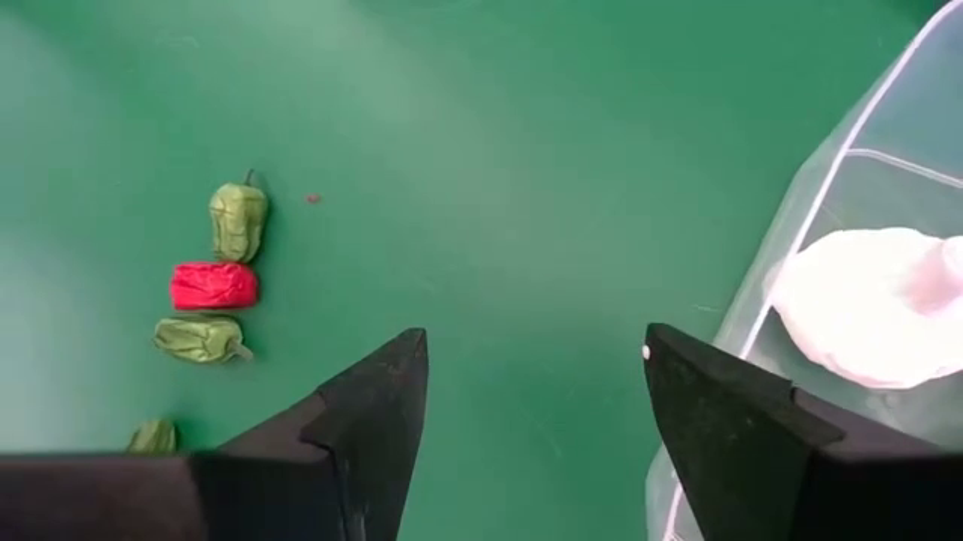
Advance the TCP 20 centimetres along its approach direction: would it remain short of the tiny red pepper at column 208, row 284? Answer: No
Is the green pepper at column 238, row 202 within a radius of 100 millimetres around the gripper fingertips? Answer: No
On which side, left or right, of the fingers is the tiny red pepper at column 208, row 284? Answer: From what I can see, left.
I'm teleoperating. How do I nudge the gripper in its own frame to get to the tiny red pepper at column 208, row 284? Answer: Move 13.2 centimetres to the left, 2.8 centimetres down and 10.5 centimetres forward.
